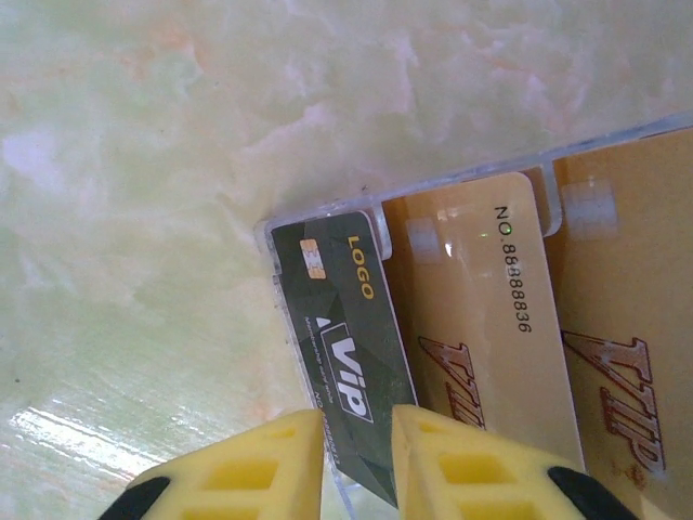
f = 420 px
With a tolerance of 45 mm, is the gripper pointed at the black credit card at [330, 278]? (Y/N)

Y

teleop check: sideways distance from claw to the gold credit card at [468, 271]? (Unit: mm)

22 to the right

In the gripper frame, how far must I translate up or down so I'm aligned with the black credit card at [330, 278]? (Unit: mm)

22 up

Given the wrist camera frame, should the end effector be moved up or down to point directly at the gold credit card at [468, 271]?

up

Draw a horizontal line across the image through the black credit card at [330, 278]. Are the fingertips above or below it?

below

